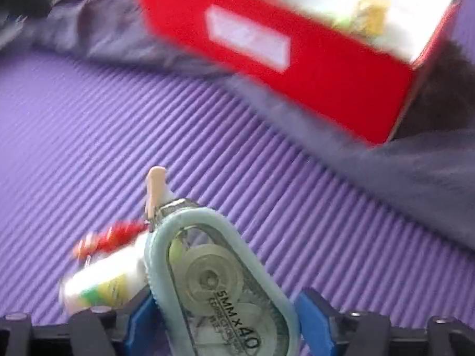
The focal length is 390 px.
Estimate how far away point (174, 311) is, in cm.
11.7
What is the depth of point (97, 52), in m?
0.36
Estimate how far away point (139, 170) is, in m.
0.31
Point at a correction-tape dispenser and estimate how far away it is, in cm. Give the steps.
Position in the image: (230, 324)
Endpoints: (162, 316), (250, 250)
Size in the image = √((250 - 162)² + (316 - 250)²) = 110 px
True size ≈ 3.6 cm
Depth = focal length · true size / size in the image = 390 · 3.6 / 110 = 12.8 cm
